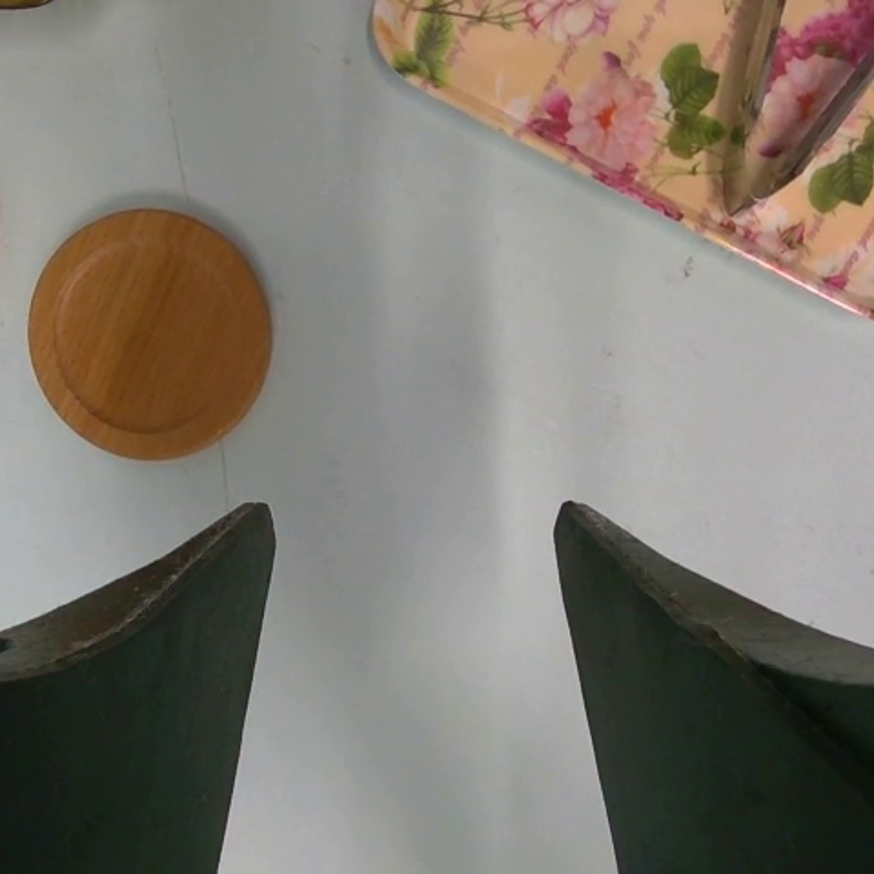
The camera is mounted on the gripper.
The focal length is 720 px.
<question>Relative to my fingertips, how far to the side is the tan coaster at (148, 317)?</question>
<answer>Left: 95 mm.</answer>
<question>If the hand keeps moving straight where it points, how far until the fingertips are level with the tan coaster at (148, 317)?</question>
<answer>113 mm.</answer>
